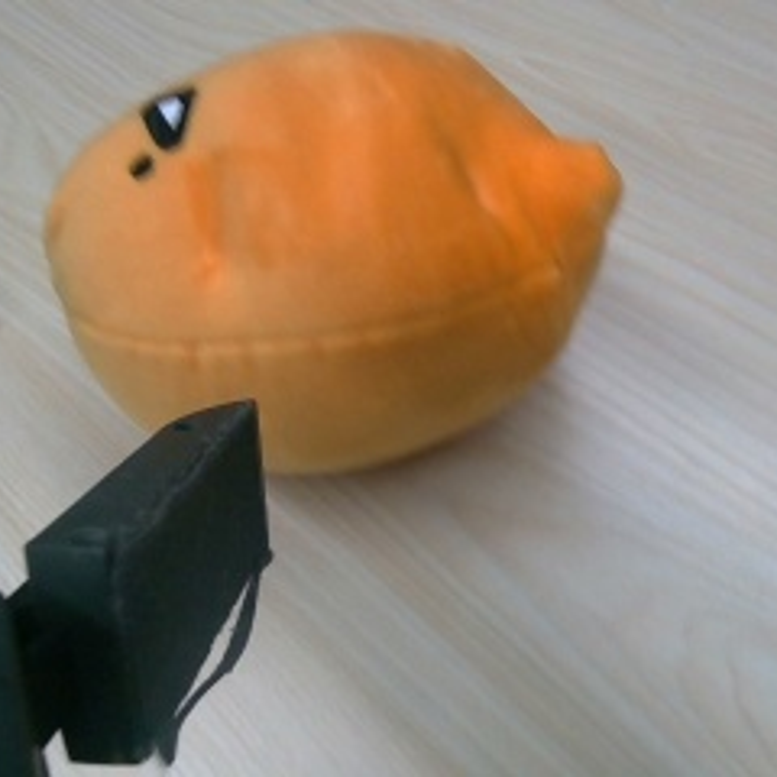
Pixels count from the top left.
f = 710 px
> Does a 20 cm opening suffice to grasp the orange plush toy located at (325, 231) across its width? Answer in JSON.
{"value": true}
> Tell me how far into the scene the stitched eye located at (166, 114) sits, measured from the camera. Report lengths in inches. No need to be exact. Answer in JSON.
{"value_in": 6}
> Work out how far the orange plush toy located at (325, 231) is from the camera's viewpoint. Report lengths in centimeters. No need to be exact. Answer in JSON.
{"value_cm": 15}
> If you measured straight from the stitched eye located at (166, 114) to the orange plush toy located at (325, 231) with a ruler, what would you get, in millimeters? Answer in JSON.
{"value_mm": 52}
